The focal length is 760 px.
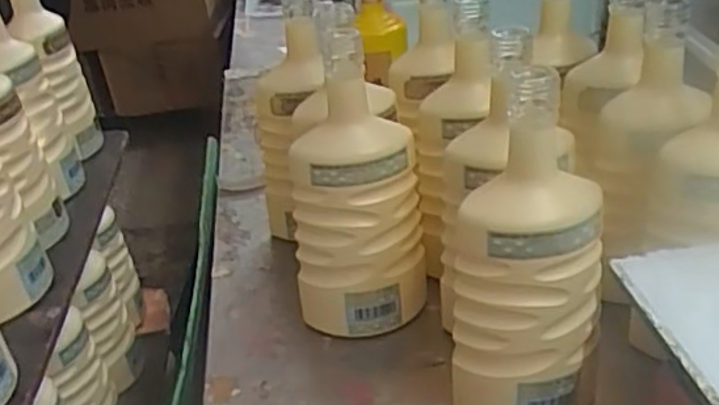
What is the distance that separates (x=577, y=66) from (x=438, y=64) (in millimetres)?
126

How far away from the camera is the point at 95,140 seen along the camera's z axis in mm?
951

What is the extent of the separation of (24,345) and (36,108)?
10.44 inches

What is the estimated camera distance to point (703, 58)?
2.011ft

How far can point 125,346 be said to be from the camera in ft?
3.156

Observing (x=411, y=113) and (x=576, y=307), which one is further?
(x=411, y=113)

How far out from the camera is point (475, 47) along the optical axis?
0.616 m

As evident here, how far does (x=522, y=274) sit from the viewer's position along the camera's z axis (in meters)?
0.483

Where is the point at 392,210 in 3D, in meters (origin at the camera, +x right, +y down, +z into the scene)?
(0.026, 0.006, 0.604)

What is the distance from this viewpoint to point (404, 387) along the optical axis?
1.978 ft

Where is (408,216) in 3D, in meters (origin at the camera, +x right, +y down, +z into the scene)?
(0.040, 0.012, 0.624)

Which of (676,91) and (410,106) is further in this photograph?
(410,106)

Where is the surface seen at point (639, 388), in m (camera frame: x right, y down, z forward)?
(0.207, 0.138, 0.565)

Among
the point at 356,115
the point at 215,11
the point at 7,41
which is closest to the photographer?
the point at 356,115

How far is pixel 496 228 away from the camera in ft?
1.566

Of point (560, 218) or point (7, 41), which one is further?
point (7, 41)

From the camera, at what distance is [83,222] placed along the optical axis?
822 millimetres

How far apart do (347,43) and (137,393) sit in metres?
0.604

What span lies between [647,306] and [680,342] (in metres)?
0.033

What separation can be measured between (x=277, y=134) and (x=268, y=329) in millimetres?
186

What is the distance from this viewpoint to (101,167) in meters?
0.927

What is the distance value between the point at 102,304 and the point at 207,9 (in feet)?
3.821

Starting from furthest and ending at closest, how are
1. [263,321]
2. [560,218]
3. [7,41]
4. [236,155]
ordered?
[236,155]
[7,41]
[263,321]
[560,218]
